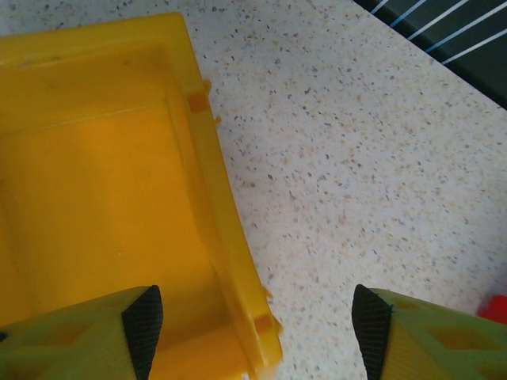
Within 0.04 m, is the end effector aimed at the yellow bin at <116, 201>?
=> No
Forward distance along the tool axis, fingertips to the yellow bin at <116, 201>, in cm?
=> 8.6 cm
